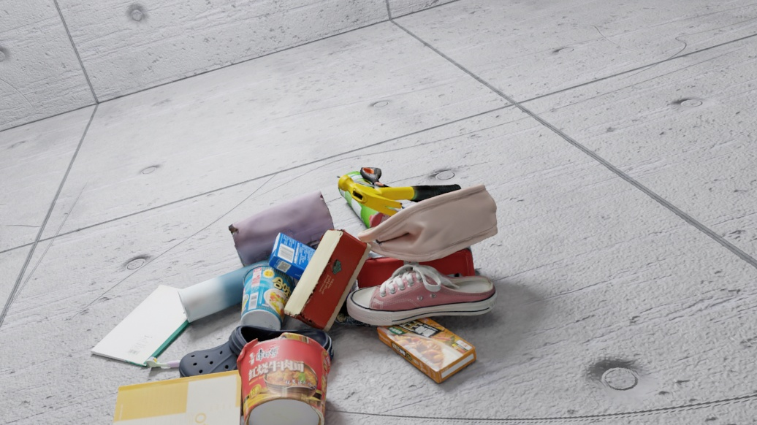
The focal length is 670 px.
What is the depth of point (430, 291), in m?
1.02
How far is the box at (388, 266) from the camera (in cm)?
118.3
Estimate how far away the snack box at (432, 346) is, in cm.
103.7
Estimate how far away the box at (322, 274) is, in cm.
113.2
